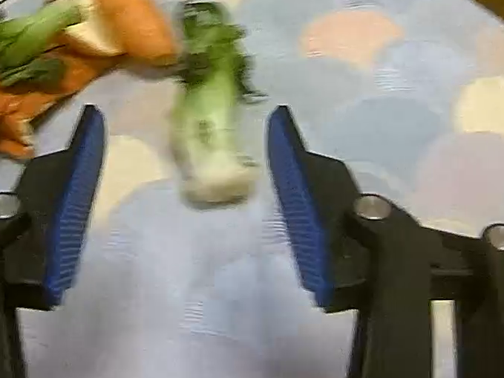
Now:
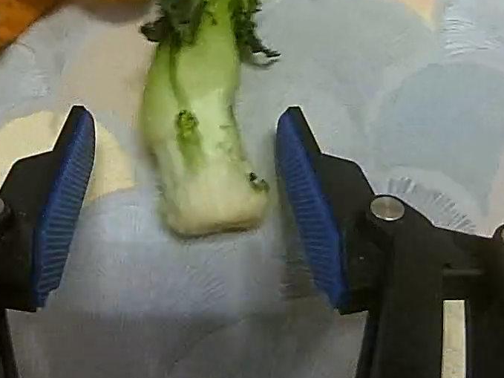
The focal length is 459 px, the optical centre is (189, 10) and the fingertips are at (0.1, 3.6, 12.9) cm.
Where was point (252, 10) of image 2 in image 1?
[245, 68]
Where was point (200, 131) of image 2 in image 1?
[211, 130]
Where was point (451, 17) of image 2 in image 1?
[384, 69]
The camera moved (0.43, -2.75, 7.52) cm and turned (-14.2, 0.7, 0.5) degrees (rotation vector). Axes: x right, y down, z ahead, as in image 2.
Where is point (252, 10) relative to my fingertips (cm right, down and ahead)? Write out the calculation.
Match in image 1: (245, 68)
Lens distortion: small
With the camera's turn undone = (245, 68) rotated by (14.2, -0.7, -0.5) degrees = (239, -47)
Disparity in y = -47 - 10 = -57 px
Pixels from centre = -47 - 10 = -57 px
Depth = (focal length × move down - pixels from centre × move ahead) / disparity = (459 × (-2.75) - (-57) × 7.52) / (-57) = (-1262.25 - (-428.64)) / (-57) = -833.61 / (-57) = 14.6 cm
Right of the camera = (x - centre x) × depth / focal length = (252 - 189) × 14.6 / 459 = 2.0 cm
Down from the camera = (y - centre y) × depth / focal length = (10 - 10) × 14.6 / 459 = 0.0 cm
From the fingertips = (right, down, depth) - fingertips = (2.0, 0.0, 14.6) - (0.1, 3.6, 12.9) = (1.9, -3.6, 1.7) cm
Is that point where the fingertips would close? no
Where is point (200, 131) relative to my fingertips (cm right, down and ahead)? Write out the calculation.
Match in image 1: (211, 130)
Lens distortion: small
With the camera's turn undone = (211, 130) rotated by (14.2, -0.7, -0.5) degrees = (205, 13)
Disparity in y = 13 - 131 = -118 px
Pixels from centre = 13 - 10 = 3 px
Depth = (focal length × move down - pixels from centre × move ahead) / disparity = (459 × (-2.75) - 3 × 7.52) / (-118) = (-1262.25 - 22.56) / (-118) = -1284.81 / (-118) = 10.9 cm
Right of the camera = (x - centre x) × depth / focal length = (200 - 189) × 10.9 / 459 = 0.3 cm
Down from the camera = (y - centre y) × depth / focal length = (131 - 10) × 10.9 / 459 = 2.9 cm
From the fingertips = (right, down, depth) - fingertips = (0.3, 2.9, 10.9) - (0.1, 3.6, 12.9) = (0.2, -0.7, -2.0) cm
Is that point where the fingertips would close? maybe
